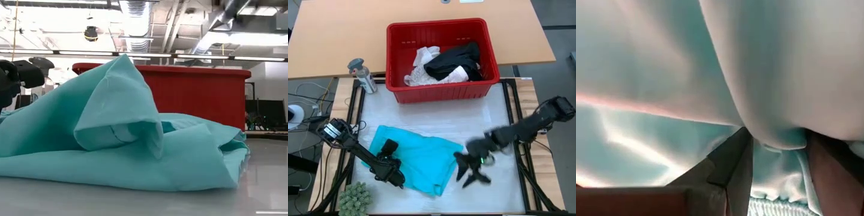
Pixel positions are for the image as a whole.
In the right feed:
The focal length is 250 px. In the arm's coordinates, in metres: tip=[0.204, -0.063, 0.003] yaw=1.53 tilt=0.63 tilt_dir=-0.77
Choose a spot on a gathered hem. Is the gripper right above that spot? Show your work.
Gathered hem: at (777, 213)
Where the gripper would land: (778, 138)
Error right in the picture ≈ 0.009 m
Error up in the picture ≈ -0.029 m
Picture right, in the arm's axes = (cos(yaw), sin(yaw)) = (cos(1.53), sin(1.53)) = (0.041, 0.999)
Picture up, in the arm's axes = (-sin(yaw), cos(yaw)) = (-0.999, 0.041)
Move = error right × picture right + error up × picture up = 0.009 × (0.041, 0.999) + (-0.029) × (-0.999, 0.041) = (0.029, 0.008) m
Goal = tip + move = (0.204, -0.063) + (0.029, 0.008) = (0.233, -0.055) m
Length of the move = √(0.029² + 0.008²) = 0.030 m
Lined up (within 0.02 m)? 0.030 ≥ 0.02, so no
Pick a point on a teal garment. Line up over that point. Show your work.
Teal garment: at (777, 139)
Where the gripper would land: (778, 138)
Error right in the picture ≈ 0.001 m
Error up in the picture ≈ 0.008 m
Picture right, in the arm's axes = (cos(yaw), sin(yaw)) = (cos(1.53), sin(1.53)) = (0.041, 0.999)
Picture up, in the arm's axes = (-sin(yaw), cos(yaw)) = (-0.999, 0.041)
Move = error right × picture right + error up × picture up = 0.001 × (0.041, 0.999) + 0.008 × (-0.999, 0.041) = (-0.008, 0.001) m
Goal = tip + move = (0.204, -0.063) + (-0.008, 0.001) = (0.196, -0.062) m
Length of the move = √((-0.008)² + 0.001²) = 0.008 m
Already lined up (within 0.02 m)? 0.008 < 0.02, so yes
